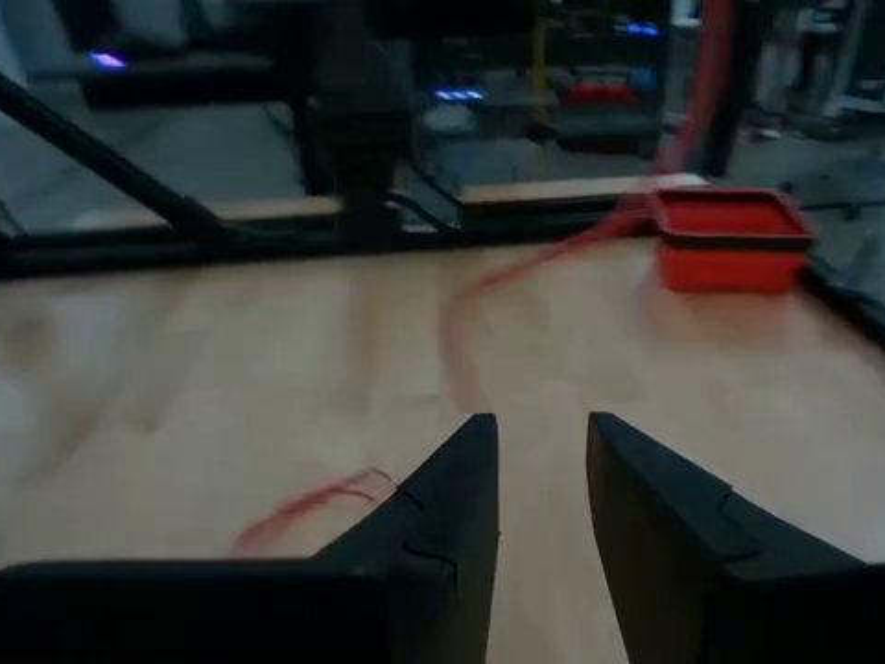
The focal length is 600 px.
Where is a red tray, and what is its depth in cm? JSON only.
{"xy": [723, 237], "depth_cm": 44.8}
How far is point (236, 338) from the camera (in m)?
0.445
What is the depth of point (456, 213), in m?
0.592
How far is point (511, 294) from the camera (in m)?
0.487
